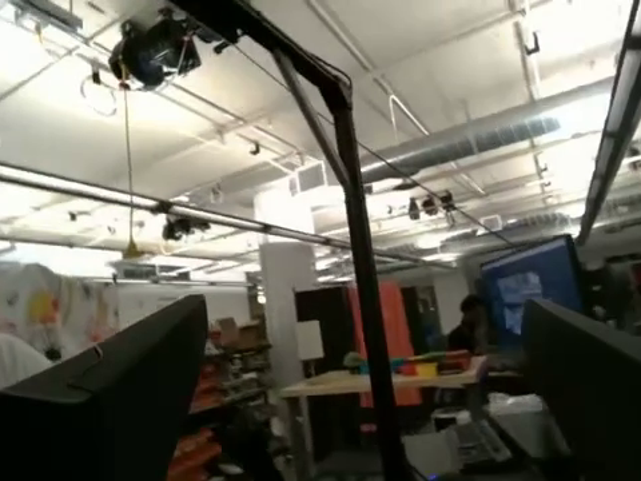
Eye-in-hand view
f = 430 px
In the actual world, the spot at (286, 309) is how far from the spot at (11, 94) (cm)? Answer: 241.5 cm or so.
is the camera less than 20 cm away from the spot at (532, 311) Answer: Yes
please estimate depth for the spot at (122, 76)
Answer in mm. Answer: It's roughly 2287 mm from the lens.
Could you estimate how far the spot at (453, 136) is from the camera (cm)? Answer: I'd say 320.1 cm.
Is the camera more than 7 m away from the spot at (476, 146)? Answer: No
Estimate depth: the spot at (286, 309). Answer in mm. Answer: 3768 mm, roughly.
